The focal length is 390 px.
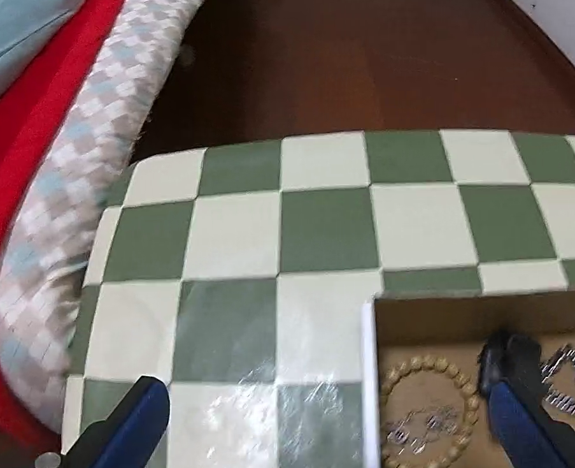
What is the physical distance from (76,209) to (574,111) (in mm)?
1371

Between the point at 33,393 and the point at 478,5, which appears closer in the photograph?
the point at 33,393

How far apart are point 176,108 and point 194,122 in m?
0.11

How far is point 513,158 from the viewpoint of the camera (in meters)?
0.32

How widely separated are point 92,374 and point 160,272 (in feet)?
0.32

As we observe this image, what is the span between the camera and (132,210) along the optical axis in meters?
0.34

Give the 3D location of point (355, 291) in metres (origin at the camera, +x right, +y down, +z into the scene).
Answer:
(0.048, 0.040, 0.270)

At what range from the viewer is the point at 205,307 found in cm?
27.8

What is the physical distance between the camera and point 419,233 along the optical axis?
28.9cm

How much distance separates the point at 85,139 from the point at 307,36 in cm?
113.9

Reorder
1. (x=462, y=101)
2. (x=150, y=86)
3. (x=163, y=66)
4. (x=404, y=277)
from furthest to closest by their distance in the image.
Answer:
(x=462, y=101) > (x=163, y=66) > (x=150, y=86) > (x=404, y=277)

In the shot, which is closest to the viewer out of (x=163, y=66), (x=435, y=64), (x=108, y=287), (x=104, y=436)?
(x=104, y=436)

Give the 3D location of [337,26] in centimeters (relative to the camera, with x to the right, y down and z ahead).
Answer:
(17.4, -80.1, 134.8)

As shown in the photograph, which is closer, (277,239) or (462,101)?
(277,239)

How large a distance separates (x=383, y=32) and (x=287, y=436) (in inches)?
56.44

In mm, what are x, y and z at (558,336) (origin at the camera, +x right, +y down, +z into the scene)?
(193, 71, 225)

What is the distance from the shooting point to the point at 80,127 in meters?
0.42

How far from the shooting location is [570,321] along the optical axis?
210mm

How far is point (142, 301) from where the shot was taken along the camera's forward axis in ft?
0.94

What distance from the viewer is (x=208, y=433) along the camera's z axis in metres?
0.23

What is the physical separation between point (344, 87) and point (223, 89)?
38.1cm

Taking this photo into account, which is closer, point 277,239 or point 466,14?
point 277,239

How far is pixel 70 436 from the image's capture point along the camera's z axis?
0.761ft
